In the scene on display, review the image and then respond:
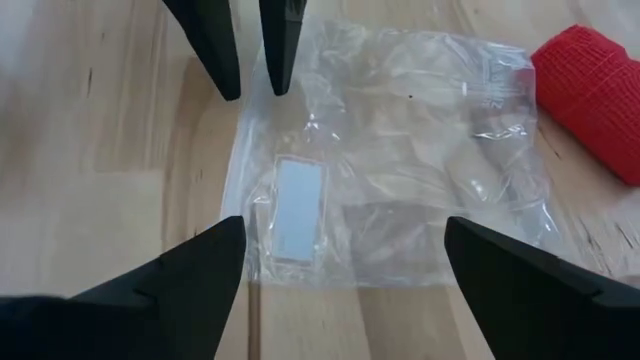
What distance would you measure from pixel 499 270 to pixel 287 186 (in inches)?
4.01

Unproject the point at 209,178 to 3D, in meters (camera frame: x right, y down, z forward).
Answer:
(-0.055, 0.001, 0.160)

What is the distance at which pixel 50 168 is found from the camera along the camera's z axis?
0.147m

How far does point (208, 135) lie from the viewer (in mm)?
171

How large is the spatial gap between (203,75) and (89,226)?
0.326 feet

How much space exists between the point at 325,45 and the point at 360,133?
0.233 ft

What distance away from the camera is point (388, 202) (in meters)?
0.162

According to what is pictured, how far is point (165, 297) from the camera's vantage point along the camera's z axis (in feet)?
0.193

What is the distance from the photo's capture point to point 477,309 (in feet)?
0.295

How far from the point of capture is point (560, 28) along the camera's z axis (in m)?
0.250

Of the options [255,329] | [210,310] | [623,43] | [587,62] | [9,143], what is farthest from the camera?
[623,43]

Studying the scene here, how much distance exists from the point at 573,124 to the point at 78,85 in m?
0.287

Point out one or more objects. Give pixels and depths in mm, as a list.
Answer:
- white label (298, 209): 154 mm
- bandage (592, 92): 180 mm
- bag (390, 170): 171 mm

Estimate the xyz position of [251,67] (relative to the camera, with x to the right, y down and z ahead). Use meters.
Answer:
(-0.041, -0.066, 0.194)

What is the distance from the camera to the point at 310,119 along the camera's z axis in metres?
0.183

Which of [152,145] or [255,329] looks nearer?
[255,329]

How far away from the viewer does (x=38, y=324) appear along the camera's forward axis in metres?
0.035

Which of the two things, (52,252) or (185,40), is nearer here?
(52,252)
